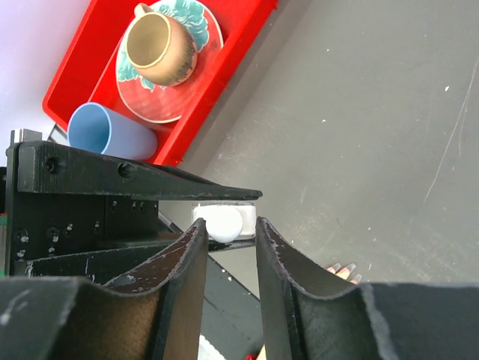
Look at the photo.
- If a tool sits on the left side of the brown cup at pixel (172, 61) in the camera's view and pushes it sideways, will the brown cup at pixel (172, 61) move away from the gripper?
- No.
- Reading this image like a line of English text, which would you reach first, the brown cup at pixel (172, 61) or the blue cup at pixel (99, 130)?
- The blue cup.
